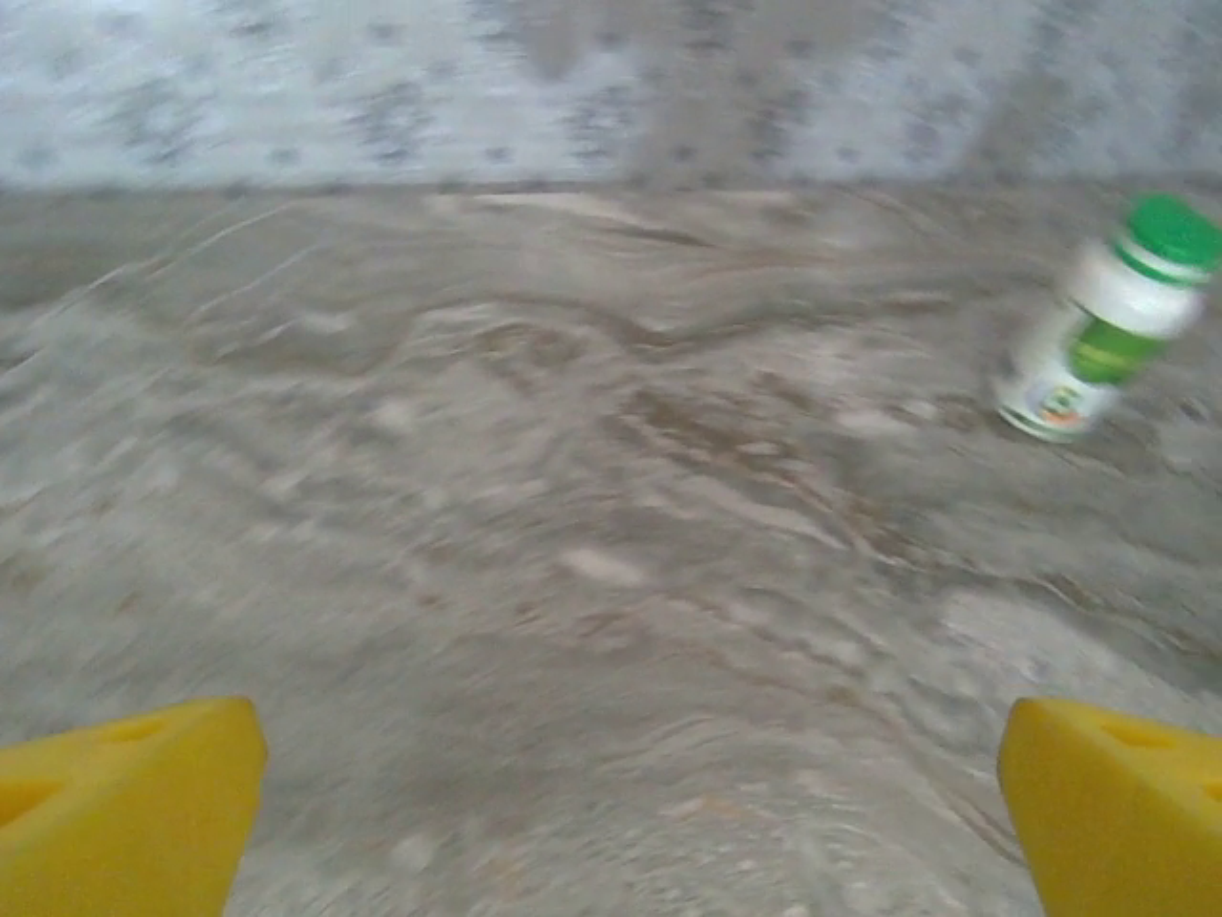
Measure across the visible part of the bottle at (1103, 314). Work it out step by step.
True size ≈ 5.0 cm
Endpoints: (1065, 277), (1149, 358)
Size in the image = √((1149 − 1065)² + (358 − 277)²) = 117 px
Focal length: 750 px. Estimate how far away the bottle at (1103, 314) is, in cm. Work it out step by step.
Depth = focal length × true size ÷ size in the image = 750 × 5.0 ÷ 117 = 32.1 cm
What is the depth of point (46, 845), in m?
0.061
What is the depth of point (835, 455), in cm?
34.0
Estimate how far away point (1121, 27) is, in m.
0.477
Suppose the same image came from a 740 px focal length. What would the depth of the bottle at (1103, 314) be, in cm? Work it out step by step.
Depth = focal length × true size ÷ size in the image = 740 × 5.0 ÷ 117 = 31.6 cm
